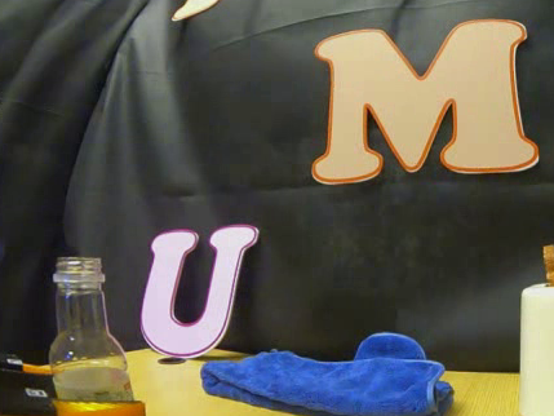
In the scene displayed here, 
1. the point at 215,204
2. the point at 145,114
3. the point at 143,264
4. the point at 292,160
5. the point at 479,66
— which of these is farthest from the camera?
the point at 145,114

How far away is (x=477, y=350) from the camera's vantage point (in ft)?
1.881

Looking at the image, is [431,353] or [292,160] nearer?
[431,353]

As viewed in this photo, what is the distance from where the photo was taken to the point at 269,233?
80.8 cm

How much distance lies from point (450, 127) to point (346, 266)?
0.323 metres

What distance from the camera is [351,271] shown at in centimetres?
71.0

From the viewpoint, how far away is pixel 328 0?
831mm

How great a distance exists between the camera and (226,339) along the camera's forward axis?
86.2 cm

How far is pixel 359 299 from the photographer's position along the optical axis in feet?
2.304

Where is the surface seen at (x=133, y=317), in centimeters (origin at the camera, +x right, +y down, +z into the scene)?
(-39.8, 28.2, 101.3)

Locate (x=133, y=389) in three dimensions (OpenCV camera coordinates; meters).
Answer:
(-0.264, 0.294, 0.591)

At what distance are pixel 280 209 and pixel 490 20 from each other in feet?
1.825

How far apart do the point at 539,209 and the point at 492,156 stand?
0.402 ft

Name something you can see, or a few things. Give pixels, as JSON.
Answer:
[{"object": "bottle", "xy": [91, 374]}]

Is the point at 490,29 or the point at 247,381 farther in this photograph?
the point at 490,29

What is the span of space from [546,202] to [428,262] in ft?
0.735

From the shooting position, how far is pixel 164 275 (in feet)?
3.079

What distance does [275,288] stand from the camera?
795 mm
